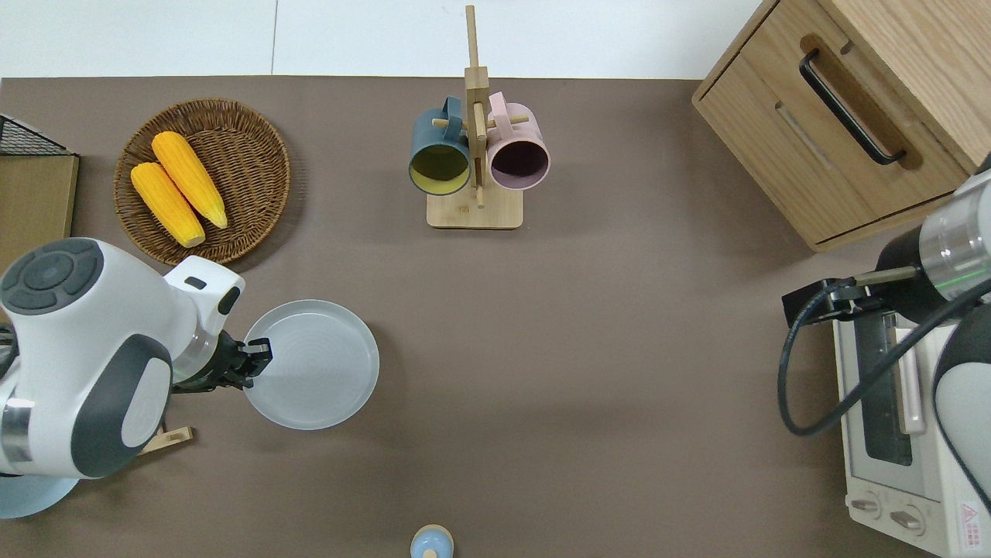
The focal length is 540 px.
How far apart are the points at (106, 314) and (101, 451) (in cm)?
9.8
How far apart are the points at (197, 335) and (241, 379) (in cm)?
18.1
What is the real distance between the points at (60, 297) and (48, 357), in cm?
4.3
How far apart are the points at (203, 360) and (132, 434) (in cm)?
12.6
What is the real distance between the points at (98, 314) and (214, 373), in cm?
19.4
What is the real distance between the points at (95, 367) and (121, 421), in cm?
4.3
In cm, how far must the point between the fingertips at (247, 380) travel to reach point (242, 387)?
1.7
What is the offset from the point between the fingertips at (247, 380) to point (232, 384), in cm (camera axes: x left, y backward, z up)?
0.1, 3.8, 0.2
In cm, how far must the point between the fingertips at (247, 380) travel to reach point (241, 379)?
4.8
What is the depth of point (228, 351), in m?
0.581
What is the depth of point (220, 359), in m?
0.567
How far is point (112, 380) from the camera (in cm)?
39.4
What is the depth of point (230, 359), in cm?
58.8
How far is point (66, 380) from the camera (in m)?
0.377
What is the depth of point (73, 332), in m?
0.379
